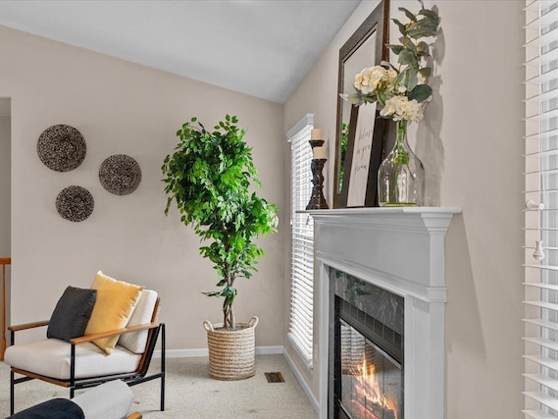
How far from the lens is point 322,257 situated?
334 cm

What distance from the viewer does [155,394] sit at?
427 centimetres

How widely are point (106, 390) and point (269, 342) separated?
3.96 m

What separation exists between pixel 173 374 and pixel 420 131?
3.52 meters

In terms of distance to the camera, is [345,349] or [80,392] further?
[80,392]

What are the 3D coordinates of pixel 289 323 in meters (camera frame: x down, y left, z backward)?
(1.03, -0.10, -5.22)

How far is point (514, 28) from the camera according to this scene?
1448mm

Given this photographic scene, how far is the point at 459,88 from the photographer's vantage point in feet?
5.77

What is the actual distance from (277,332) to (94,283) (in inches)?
78.5

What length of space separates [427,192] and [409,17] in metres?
0.60

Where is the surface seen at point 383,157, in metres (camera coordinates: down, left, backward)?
(-0.22, -0.44, -2.41)

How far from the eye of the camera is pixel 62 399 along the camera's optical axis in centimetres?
148

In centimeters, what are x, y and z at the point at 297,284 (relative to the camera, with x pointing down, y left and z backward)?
(63, -16, -486)

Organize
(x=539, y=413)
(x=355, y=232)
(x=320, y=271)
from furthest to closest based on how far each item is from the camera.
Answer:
(x=320, y=271) → (x=355, y=232) → (x=539, y=413)

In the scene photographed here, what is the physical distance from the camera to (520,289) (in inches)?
55.7

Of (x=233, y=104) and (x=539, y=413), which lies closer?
(x=539, y=413)

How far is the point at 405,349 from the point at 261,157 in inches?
147

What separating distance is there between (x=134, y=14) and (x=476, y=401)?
136 inches

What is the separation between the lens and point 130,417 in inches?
67.1

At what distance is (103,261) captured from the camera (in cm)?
534

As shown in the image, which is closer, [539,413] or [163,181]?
[539,413]

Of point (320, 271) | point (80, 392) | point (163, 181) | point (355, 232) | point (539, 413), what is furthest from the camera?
point (163, 181)

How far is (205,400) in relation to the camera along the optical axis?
13.7 feet
